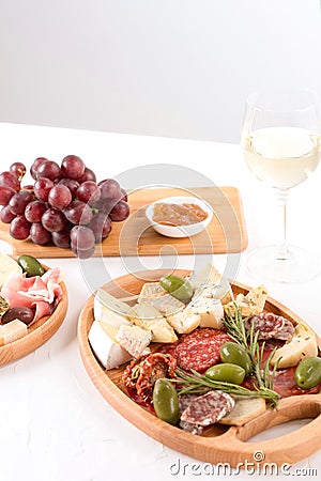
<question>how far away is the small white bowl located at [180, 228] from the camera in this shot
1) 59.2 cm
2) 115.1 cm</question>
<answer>2)</answer>
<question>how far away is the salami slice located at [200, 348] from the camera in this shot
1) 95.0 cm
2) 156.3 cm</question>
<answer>1)</answer>
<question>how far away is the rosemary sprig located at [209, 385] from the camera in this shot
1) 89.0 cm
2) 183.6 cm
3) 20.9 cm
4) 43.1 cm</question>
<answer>1)</answer>
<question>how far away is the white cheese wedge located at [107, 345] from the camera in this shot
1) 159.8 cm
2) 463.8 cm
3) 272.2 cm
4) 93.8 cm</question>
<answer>4)</answer>
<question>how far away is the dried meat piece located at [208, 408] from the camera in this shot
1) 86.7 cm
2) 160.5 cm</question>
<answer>1)</answer>
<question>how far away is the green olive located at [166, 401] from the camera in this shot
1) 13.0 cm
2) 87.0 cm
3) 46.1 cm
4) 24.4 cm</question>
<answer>2)</answer>
